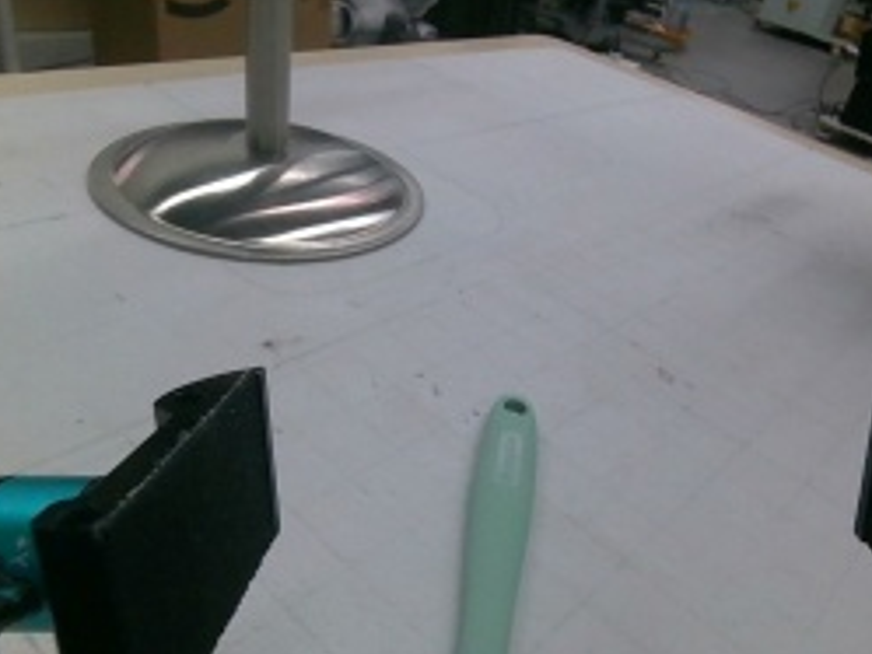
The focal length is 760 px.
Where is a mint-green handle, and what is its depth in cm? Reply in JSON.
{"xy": [502, 494], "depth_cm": 22.1}
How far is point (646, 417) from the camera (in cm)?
27.1
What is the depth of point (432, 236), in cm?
35.1
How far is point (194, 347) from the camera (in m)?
0.252
